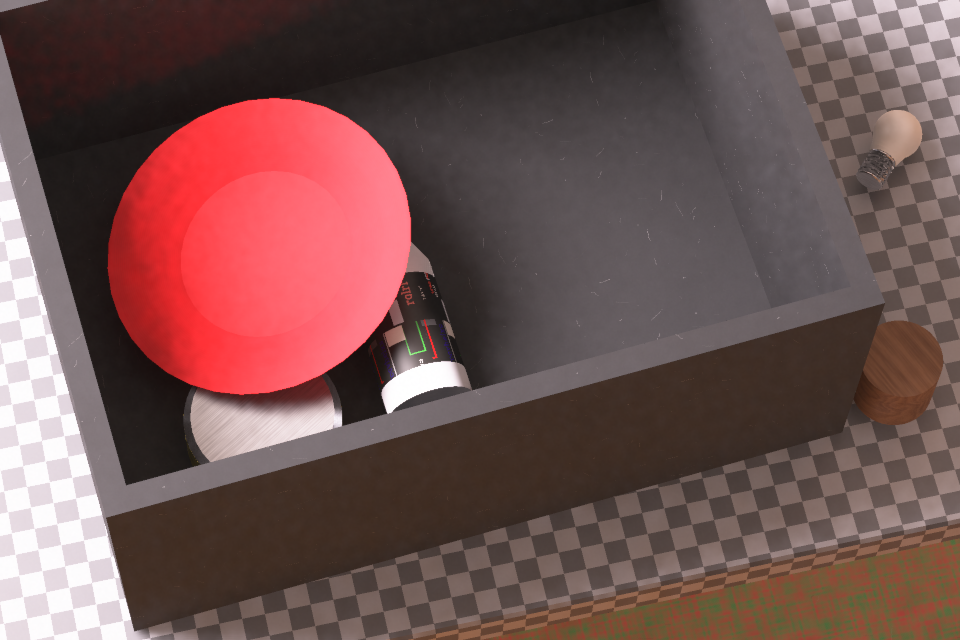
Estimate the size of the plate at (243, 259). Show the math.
True span ~ 16.9 cm
Endpoints: (141, 349), (376, 143)
Span in the image = sqrt((376 - 141)**2 + (349 - 143)**2) = 313 px
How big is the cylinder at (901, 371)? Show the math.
True span ~ 5.8 cm
Endpoints: (884, 423), (917, 324)
Span in the image = sqrt((917 - 884)**2 + (423 - 324)**2) = 104 px
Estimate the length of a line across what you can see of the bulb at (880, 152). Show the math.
True span ~ 4.8 cm
Endpoints: (857, 178), (914, 116)
Span in the image = sqrt((914 - 857)**2 + (178 - 116)**2) = 84 px
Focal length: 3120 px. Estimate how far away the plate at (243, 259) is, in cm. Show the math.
Distance from the camera = focal length * true span / span in the image = 3120 * 16.9 / 313 = 168.5 cm
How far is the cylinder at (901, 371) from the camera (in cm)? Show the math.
Distance from the camera = focal length * true span / span in the image = 3120 * 5.8 / 104 = 174.0 cm
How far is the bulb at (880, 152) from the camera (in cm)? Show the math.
Distance from the camera = focal length * true span / span in the image = 3120 * 4.8 / 84 = 178.3 cm
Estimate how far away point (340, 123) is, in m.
1.701
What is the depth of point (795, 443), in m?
1.706
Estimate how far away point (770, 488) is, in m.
1.699
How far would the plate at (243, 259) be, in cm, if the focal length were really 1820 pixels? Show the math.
Distance from the camera = focal length * true span / span in the image = 1820 * 16.9 / 313 = 98.3 cm
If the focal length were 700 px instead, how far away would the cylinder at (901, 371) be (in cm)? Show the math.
Distance from the camera = focal length * true span / span in the image = 700 * 5.8 / 104 = 39.0 cm
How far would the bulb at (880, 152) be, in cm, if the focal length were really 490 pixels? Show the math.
Distance from the camera = focal length * true span / span in the image = 490 * 4.8 / 84 = 28.0 cm
